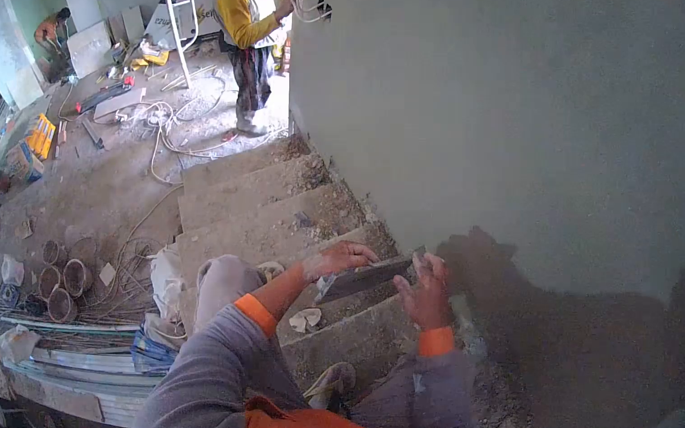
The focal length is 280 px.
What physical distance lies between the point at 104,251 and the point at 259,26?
175.8 centimetres

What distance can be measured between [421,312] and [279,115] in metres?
2.012

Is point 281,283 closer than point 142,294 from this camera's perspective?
Yes

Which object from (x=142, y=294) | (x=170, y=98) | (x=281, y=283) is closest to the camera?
(x=281, y=283)

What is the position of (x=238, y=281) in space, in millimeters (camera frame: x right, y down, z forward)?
(-187, 125, 471)

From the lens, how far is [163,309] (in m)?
1.196

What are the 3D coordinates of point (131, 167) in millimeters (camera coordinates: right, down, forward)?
(-1588, -327, 1627)

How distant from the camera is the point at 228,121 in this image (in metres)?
1.982

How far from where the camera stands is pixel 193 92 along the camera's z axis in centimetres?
203.6

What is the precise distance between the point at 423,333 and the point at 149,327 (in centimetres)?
145.7

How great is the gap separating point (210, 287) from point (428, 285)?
0.393 metres

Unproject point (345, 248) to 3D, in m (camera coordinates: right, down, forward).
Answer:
(0.005, 0.063, 0.502)

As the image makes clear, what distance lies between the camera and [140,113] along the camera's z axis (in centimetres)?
180.2

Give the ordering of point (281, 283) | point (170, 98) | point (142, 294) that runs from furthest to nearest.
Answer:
point (170, 98) → point (142, 294) → point (281, 283)

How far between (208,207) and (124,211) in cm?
85.5

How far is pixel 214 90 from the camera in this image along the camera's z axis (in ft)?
6.785

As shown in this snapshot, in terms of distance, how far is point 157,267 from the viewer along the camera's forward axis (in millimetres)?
1288

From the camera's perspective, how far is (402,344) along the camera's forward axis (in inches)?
31.20

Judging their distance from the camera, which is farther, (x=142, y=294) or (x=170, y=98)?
(x=170, y=98)

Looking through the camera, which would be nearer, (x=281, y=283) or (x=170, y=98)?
(x=281, y=283)

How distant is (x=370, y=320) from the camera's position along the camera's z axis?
824 millimetres

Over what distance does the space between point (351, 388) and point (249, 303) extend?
1.593ft

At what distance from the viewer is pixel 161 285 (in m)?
1.180
